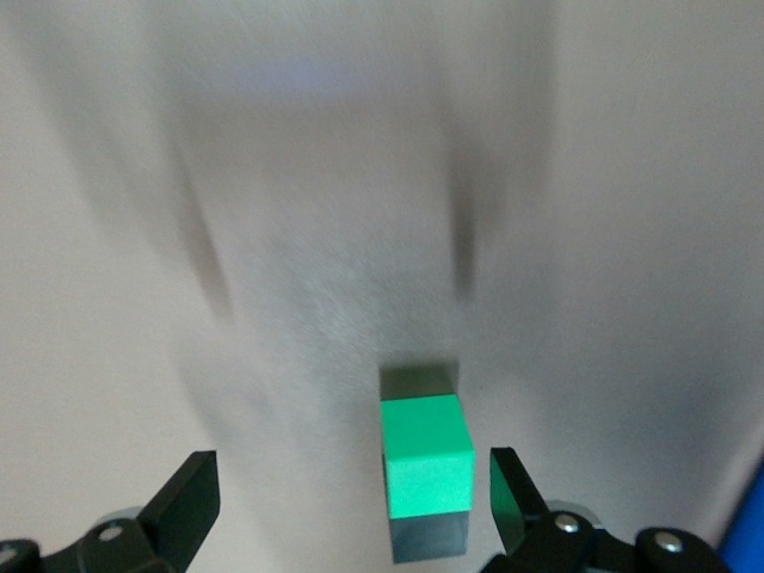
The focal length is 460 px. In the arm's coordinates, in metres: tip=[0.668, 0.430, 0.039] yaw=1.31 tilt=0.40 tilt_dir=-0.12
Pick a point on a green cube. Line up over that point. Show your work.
Green cube: at (425, 454)
Where the gripper would land: (353, 378)
Gap right in the picture ≈ 0.027 m
Gap up in the picture ≈ -0.007 m
Picture right, in the arm's axes = (cos(yaw), sin(yaw)) = (cos(1.31), sin(1.31)) = (0.258, 0.966)
Picture up, in the arm's axes = (-sin(yaw), cos(yaw)) = (-0.966, 0.258)
Move = gap right × picture right + gap up × picture up = 0.027 × (0.258, 0.966) + (-0.007) × (-0.966, 0.258) = (0.014, 0.024) m
New position = tip + move = (0.668, 0.430) + (0.014, 0.024) = (0.682, 0.454) m
Distance to move = √(0.014² + 0.024²) = 0.028 m
Lined up before the move (within 0.02 m)? 0.028 ≥ 0.02, so no
